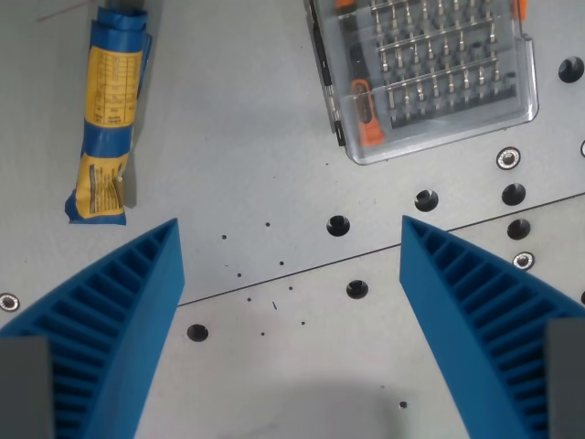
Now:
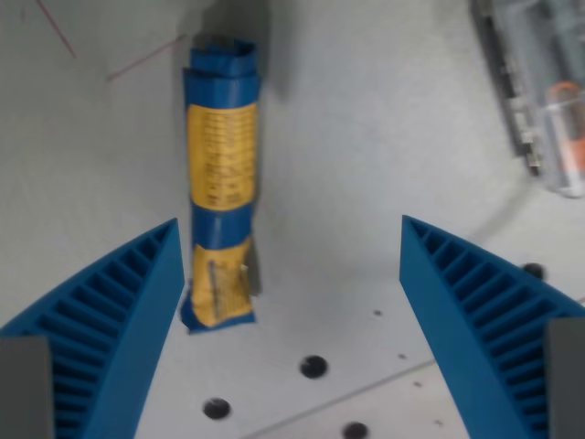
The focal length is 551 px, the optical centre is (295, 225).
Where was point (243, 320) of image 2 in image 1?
[116, 222]
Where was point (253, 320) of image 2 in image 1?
[124, 223]
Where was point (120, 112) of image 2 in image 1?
[41, 45]
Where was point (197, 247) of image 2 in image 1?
[84, 154]
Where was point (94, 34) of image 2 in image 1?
out of view
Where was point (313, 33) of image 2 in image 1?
[193, 13]
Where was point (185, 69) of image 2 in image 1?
[93, 21]
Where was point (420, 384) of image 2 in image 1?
[251, 299]
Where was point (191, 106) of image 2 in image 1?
[92, 48]
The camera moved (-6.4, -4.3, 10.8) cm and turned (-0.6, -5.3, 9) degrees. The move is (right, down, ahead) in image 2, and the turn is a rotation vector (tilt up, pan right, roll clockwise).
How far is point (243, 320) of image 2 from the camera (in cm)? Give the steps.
In image 1: (116, 222)
Lens distortion: small
Without the rotation = (116, 222) rotated by (0.6, 5.3, -9) degrees = (172, 240)
Parallax in y = 240 - 320 = -80 px
Pixels from centre = 240 - 225 = 15 px
Depth = (focal length × move down - pixels from centre × move ahead) / parallax = (551 × (-4.3) - 15 × 10.8) / (-80) = (-2369.3 - 162) / (-80) = -2531.3 / (-80) = 31.6 cm
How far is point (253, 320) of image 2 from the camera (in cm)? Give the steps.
In image 1: (124, 223)
Lens distortion: small
Without the rotation = (124, 223) rotated by (0.6, 5.3, -9) degrees = (180, 240)
Parallax in y = 240 - 320 = -80 px
Pixels from centre = 240 - 225 = 15 px
Depth = (focal length × move down - pixels from centre × move ahead) / parallax = (551 × (-4.3) - 15 × 10.8) / (-80) = (-2369.3 - 162) / (-80) = -2531.3 / (-80) = 31.6 cm
